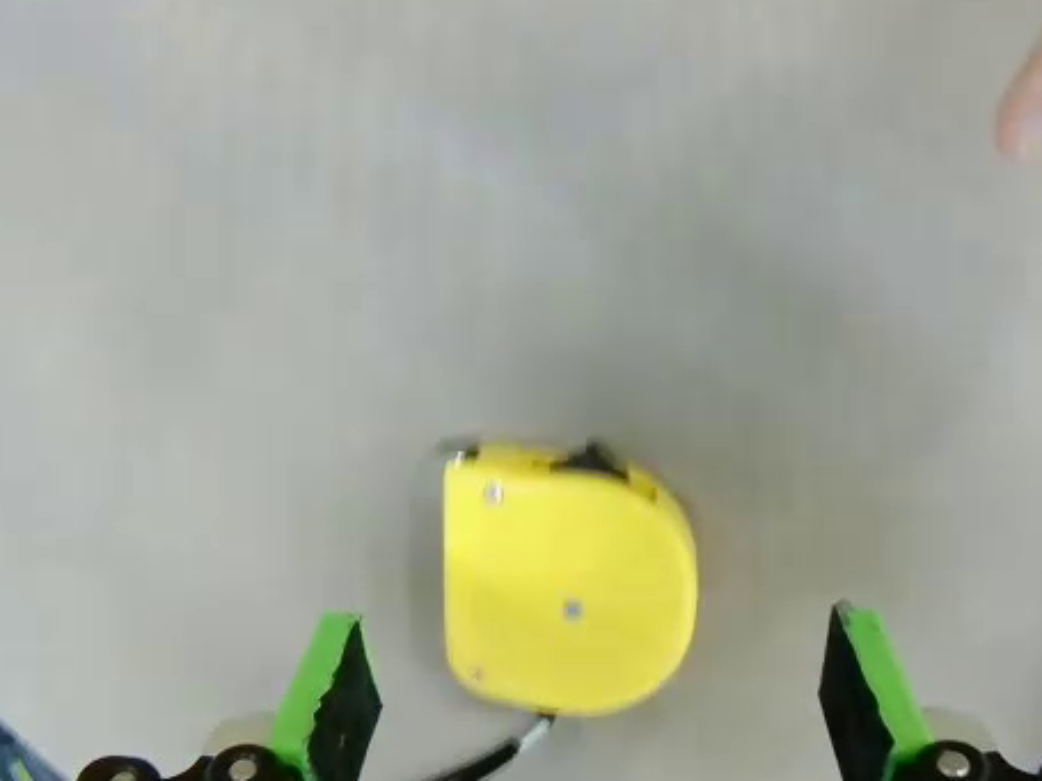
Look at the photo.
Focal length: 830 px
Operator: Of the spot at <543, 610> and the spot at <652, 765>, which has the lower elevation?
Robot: The spot at <652, 765>.
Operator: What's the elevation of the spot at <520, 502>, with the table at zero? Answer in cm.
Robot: ~2 cm.
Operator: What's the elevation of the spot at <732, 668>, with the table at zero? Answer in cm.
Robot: ~0 cm.
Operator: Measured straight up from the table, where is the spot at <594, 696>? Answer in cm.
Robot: ~2 cm.
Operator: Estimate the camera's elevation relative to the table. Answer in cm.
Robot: ~18 cm.
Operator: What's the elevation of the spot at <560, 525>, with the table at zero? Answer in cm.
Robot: ~2 cm.
